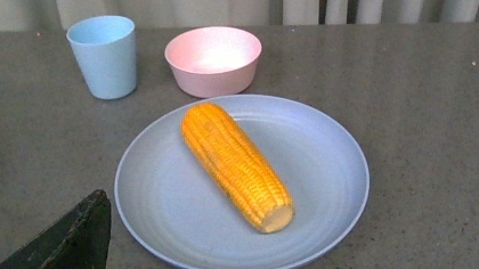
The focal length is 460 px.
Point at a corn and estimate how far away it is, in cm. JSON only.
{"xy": [219, 144], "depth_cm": 40.4}
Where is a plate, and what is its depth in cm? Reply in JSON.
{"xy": [173, 210], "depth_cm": 39.5}
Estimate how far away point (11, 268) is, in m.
0.073
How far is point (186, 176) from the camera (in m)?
0.429
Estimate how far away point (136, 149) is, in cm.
42.9
